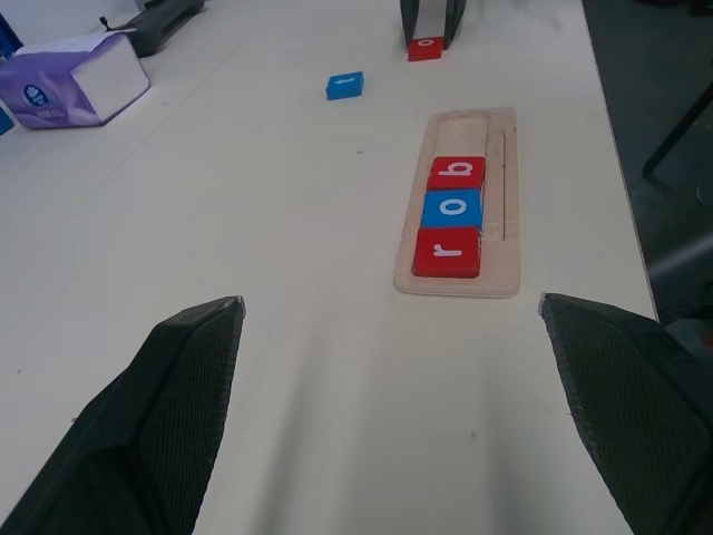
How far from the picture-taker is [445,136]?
280 mm

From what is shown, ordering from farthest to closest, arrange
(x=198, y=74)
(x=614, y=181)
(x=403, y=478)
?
(x=198, y=74), (x=614, y=181), (x=403, y=478)

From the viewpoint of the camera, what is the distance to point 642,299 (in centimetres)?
17.7

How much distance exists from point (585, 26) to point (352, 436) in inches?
14.59

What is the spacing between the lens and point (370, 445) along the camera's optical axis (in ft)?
0.52

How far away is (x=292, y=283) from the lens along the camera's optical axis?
0.22m

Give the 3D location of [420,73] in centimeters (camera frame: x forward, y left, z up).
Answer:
(35.1, -5.2, 15.8)

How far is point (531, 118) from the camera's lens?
0.909 ft

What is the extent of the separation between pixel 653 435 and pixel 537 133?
236 millimetres

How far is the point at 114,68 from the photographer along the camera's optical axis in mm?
415

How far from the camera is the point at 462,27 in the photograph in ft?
1.30

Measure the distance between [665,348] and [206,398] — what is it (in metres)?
0.08

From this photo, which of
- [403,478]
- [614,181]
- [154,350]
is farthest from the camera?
[614,181]

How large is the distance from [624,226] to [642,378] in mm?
162

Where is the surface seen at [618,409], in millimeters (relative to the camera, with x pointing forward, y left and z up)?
(74, -45, -24)

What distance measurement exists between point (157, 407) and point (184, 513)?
2.0cm

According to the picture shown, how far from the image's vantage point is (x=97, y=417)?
6.1cm

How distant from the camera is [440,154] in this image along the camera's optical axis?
0.880ft

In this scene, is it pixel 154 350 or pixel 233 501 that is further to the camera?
pixel 233 501

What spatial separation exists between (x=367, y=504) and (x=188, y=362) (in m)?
0.10

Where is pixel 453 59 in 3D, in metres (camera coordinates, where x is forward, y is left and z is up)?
(0.356, -0.080, 0.172)

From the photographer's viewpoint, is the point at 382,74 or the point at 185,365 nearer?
the point at 185,365

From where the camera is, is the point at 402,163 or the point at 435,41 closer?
the point at 402,163
